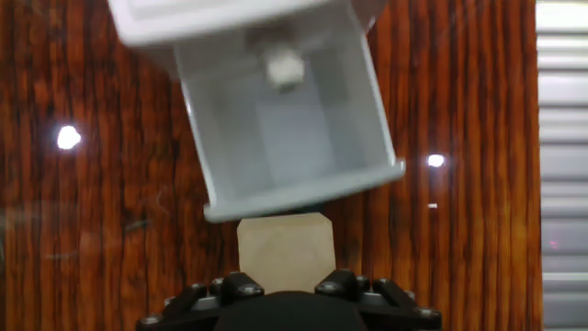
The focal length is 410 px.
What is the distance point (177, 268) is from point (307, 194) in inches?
6.91

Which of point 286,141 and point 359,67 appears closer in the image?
point 359,67

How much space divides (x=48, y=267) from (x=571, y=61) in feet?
1.905

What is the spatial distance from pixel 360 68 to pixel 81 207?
12.09 inches

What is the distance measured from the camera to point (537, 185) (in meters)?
0.436

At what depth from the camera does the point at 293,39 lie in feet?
0.873

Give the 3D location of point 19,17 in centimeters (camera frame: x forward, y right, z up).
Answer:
(42.2, -28.2, 14.7)

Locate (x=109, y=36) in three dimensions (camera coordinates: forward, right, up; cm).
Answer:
(42.5, -19.0, 12.8)

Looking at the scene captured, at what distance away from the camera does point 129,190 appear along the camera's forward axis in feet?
1.388

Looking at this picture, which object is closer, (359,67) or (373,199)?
(359,67)

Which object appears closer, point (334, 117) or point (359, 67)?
point (359, 67)

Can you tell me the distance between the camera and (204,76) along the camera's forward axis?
0.335 meters

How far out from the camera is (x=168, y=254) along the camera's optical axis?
0.423 meters

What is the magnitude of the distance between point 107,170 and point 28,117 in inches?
3.73

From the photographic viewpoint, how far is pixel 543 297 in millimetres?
434

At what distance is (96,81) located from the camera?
0.424 metres

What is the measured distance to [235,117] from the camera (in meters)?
0.424

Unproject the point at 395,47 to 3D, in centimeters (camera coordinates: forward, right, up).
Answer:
(43.3, 10.3, 11.9)

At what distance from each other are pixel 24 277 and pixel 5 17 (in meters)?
0.264

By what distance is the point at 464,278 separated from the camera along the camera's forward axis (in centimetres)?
43.2

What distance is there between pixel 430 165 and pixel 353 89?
0.116 metres
